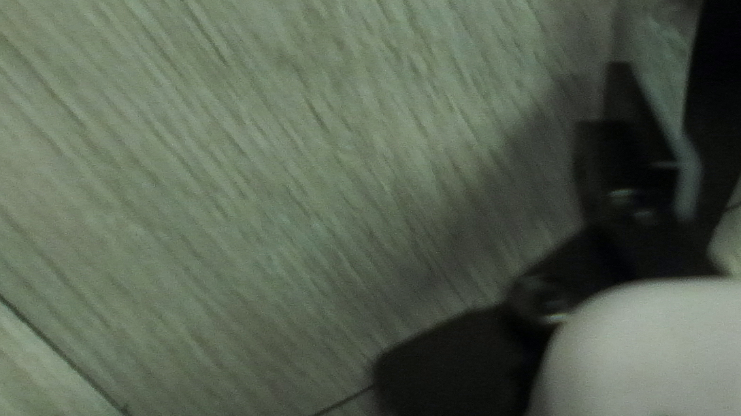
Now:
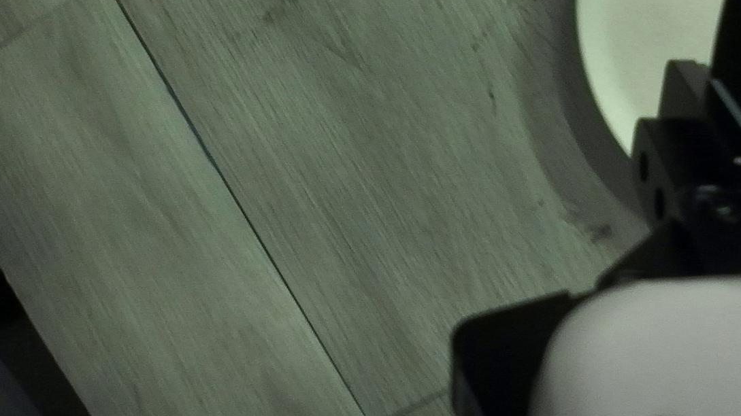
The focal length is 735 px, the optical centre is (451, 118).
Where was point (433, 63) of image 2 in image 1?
out of view
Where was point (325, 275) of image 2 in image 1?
[7, 185]
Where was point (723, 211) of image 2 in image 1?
on the gripper
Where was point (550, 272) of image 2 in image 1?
hidden
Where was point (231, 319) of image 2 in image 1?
out of view
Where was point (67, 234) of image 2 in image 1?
out of view
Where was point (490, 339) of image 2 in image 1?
on the gripper
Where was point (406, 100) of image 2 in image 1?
out of view
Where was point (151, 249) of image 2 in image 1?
out of view
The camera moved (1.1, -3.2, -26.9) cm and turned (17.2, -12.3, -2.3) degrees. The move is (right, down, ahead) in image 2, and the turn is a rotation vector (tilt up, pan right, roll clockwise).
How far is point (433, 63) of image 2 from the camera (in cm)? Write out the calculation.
Match in image 1: out of view, so can't triangulate
Depth by eye ~ 41.5 cm
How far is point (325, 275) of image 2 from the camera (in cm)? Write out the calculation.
Match in image 1: (7, 185)
Lens distortion: small
With the camera's turn undone = (7, 185) rotated by (-17.2, 12.3, 2.3) degrees = (173, 388)
Shift in x = 173 - 325 = -152 px
Pixels from centre = 173 - 451 = -278 px
Depth = (focal length * move right - pixels from centre * move ahead) / shift = (735 * 1.1 - (-278) * (-26.9)) / (-152) = (808.5 - 7478.2) / (-152) = -6669.7 / (-152) = 43.9 cm
